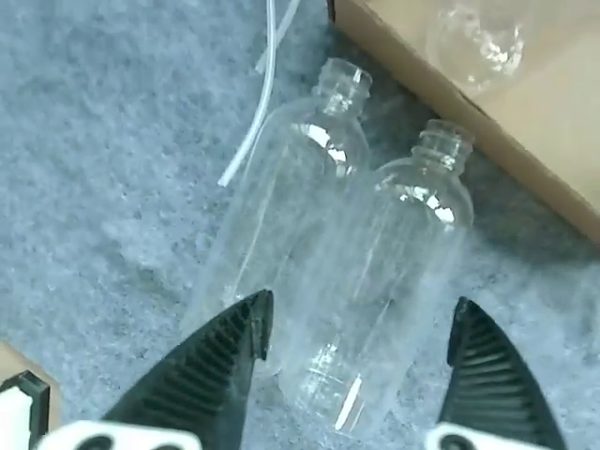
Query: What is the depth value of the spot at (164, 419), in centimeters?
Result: 8.1 centimeters
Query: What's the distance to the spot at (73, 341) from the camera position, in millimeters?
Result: 185 millimeters
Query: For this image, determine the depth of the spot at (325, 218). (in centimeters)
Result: 16.9 centimeters
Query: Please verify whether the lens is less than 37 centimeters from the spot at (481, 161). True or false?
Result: true
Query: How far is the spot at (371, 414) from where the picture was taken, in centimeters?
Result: 17.9 centimeters
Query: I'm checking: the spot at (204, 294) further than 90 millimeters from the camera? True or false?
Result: true
